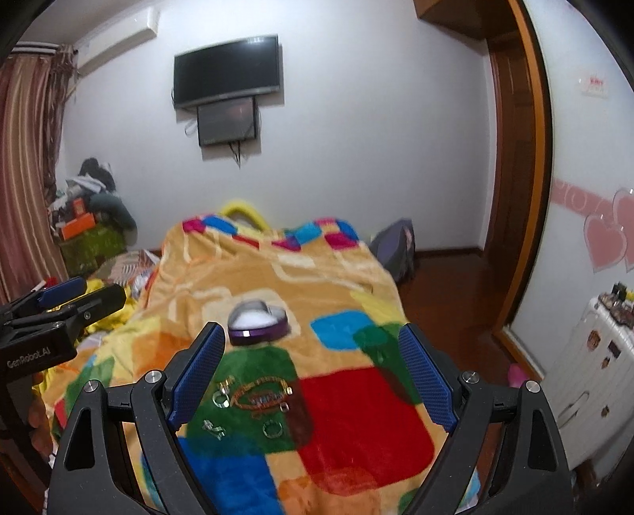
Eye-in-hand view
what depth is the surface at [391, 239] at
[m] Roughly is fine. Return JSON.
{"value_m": 1.6}
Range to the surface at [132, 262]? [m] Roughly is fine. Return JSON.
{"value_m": 1.0}
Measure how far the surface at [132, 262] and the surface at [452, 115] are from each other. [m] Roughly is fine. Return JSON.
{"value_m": 2.3}
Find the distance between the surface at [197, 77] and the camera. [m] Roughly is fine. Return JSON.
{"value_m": 1.1}
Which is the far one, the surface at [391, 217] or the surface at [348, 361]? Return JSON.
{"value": "surface at [391, 217]"}
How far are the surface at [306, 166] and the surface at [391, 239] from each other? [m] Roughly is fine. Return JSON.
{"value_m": 0.7}
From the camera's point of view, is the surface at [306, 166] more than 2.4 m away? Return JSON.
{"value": false}
